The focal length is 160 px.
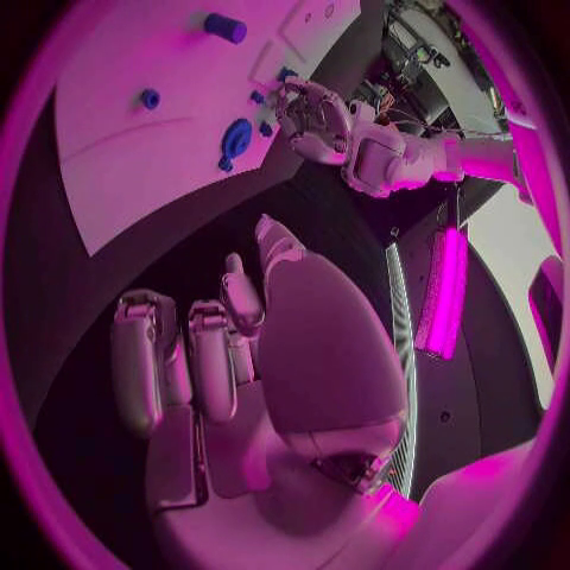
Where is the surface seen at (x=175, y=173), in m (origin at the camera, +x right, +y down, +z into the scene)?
(-0.147, -0.124, 0.175)

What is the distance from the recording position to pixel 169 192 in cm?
19.0

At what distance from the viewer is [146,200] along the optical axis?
6.21 inches

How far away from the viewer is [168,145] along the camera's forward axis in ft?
0.436

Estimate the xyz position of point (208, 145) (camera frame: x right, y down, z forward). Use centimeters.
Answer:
(-10.7, -16.6, 19.1)

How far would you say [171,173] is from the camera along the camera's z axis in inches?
6.67

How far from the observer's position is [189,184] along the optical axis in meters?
0.218

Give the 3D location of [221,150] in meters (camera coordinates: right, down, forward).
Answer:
(-0.099, -0.182, 0.224)

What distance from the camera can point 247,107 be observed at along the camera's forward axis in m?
0.190

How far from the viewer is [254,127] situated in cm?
24.6

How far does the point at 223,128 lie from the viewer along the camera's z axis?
19.0 cm

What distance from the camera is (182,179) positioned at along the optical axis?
7.74 inches
